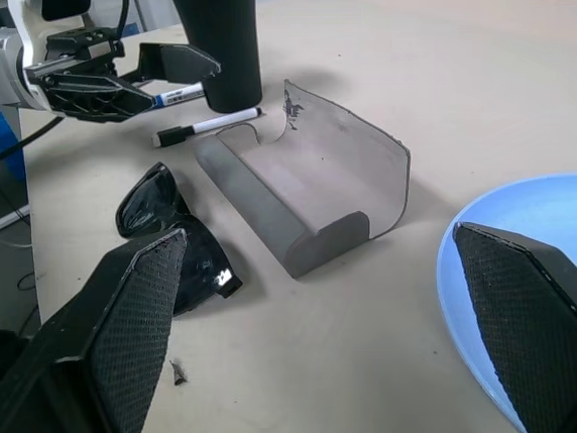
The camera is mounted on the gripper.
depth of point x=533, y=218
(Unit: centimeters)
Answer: 23.6
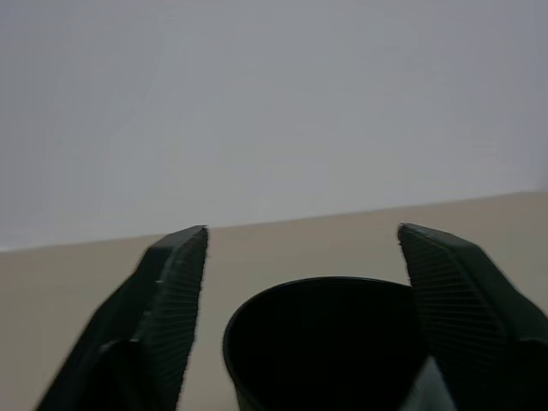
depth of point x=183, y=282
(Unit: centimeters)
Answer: 7.7
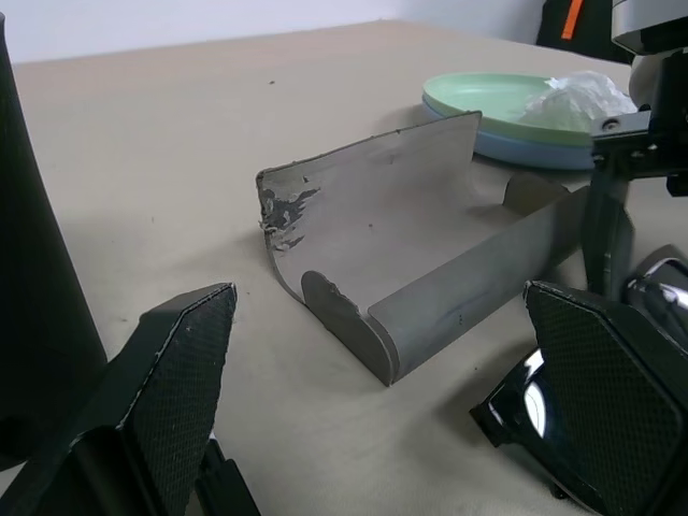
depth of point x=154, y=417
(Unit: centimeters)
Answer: 6.2
